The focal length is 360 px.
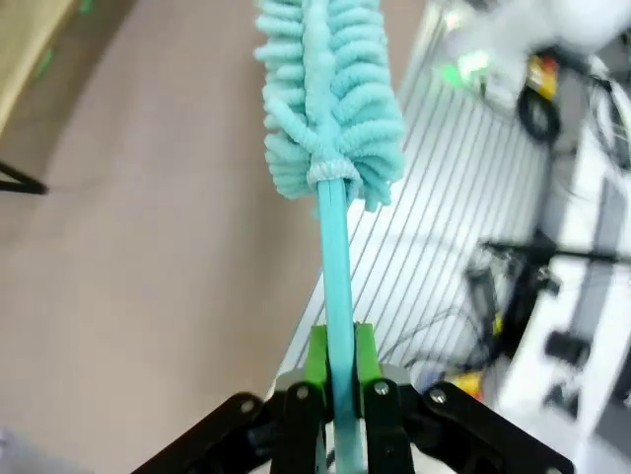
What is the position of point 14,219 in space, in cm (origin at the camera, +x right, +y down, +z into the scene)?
(-42.3, -3.3, 36.7)

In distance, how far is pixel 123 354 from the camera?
1.391ft

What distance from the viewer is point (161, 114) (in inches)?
16.41

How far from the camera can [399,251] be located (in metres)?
0.681

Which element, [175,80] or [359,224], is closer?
[175,80]

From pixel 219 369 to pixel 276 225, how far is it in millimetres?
215

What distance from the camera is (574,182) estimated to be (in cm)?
69.5

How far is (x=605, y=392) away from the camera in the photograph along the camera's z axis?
80.7 centimetres

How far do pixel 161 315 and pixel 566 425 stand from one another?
104.7 centimetres

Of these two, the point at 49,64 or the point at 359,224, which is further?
the point at 359,224

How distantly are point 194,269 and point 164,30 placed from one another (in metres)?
0.337

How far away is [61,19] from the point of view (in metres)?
0.235

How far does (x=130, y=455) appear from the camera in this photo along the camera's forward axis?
43.0 centimetres

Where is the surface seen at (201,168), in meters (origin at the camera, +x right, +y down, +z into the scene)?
(-0.151, -0.096, 0.438)

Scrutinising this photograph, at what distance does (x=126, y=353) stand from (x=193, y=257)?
0.547ft

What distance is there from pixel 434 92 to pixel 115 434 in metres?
0.853

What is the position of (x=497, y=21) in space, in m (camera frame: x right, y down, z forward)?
(0.339, -0.422, 0.529)

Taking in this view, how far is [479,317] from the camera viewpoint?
0.727 m

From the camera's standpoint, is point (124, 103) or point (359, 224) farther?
point (359, 224)

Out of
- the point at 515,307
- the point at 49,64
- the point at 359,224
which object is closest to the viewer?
the point at 49,64

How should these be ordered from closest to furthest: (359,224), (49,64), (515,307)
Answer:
(49,64) < (359,224) < (515,307)

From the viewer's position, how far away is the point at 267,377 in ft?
1.585

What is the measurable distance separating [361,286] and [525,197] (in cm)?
47.8
